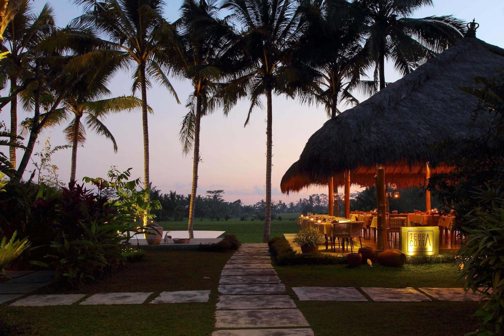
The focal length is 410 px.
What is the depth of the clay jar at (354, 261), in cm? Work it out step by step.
Edge pixels: (346, 259), (362, 259)
True span ≈ 27.4 cm
Span in the image = 362 - 346 = 16 px
Distance from the camera = focal length * true span / span in the image = 410 * 27.4 / 16 = 702.1 cm
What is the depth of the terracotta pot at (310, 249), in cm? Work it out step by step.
Edge pixels: (301, 249), (318, 249)
True span ≈ 37.6 cm
Span in the image = 318 - 301 = 17 px
Distance from the camera = focal length * true span / span in the image = 410 * 37.6 / 17 = 906.8 cm
